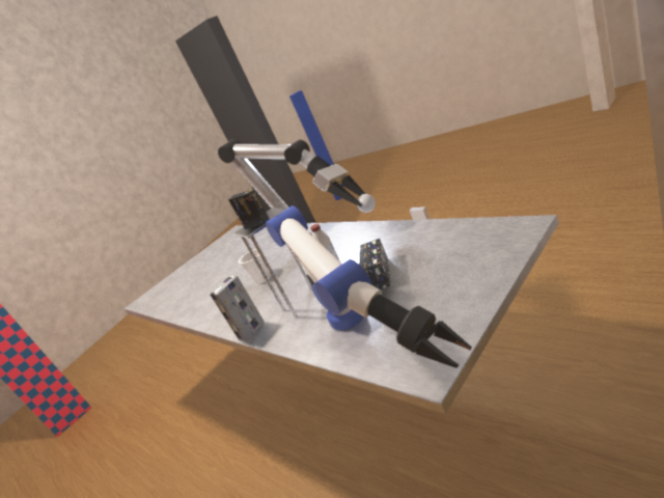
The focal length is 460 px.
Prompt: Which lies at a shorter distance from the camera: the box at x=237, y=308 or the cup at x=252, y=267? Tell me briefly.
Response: I'd say the box.

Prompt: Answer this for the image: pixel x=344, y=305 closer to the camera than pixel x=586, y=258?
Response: Yes

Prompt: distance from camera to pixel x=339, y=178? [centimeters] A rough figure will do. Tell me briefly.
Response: I'd estimate 155 centimetres.

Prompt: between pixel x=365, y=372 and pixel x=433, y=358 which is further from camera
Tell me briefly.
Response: That would be pixel x=365, y=372.

